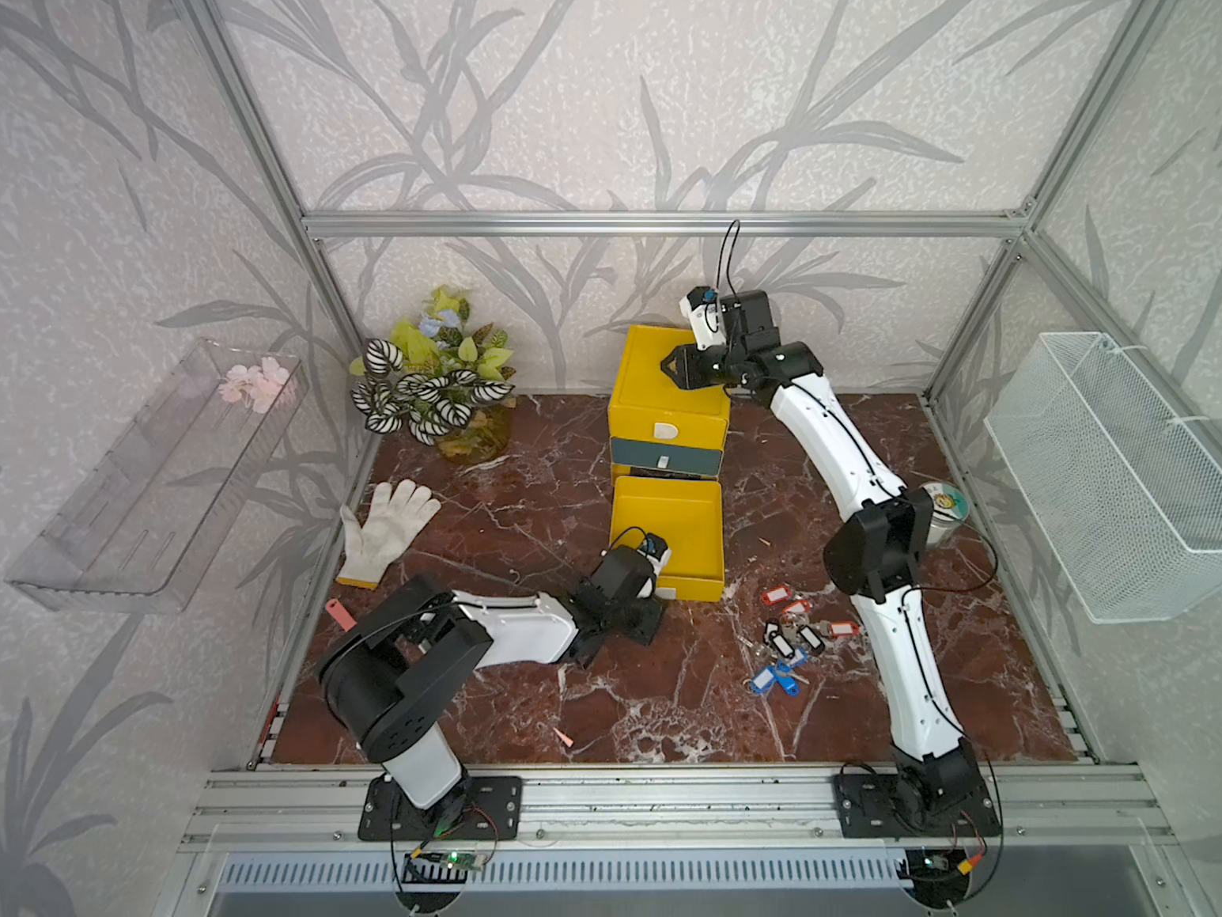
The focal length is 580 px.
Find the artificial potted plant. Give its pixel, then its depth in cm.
(443, 379), 88.1 cm
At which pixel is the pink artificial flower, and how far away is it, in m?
(260, 384), 0.783 m
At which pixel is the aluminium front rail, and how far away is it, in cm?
(1041, 809), 76.4 cm
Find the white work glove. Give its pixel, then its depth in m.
(398, 513), 1.034 m
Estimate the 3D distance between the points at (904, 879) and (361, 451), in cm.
113.5
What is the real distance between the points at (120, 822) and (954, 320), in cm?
145.7
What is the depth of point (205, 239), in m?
0.776
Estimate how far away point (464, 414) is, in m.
0.937
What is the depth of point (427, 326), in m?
0.986
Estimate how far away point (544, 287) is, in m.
1.080
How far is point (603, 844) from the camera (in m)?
0.729
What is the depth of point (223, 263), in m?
0.810
